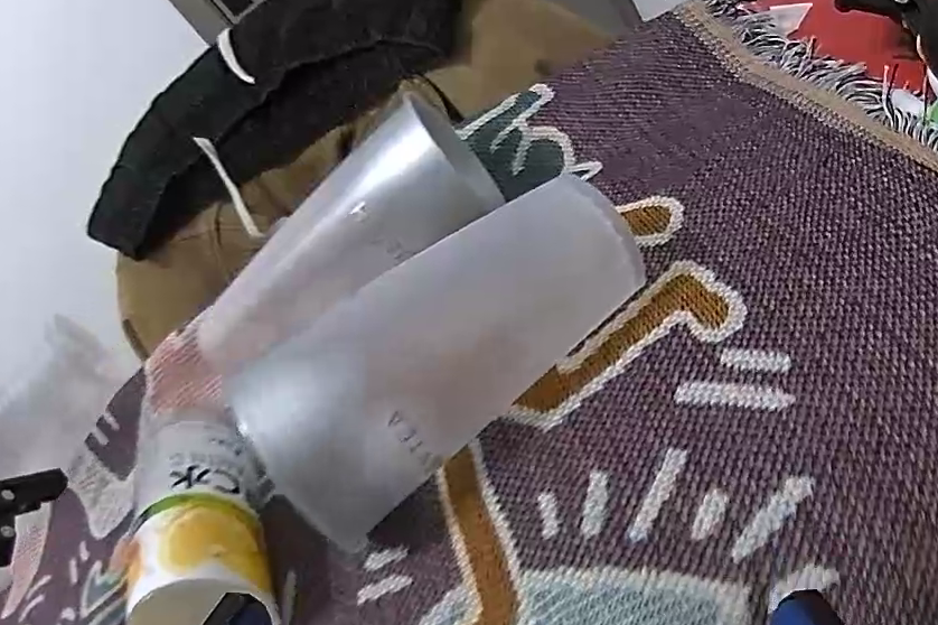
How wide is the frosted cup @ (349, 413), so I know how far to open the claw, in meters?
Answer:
Around 0.068 m.
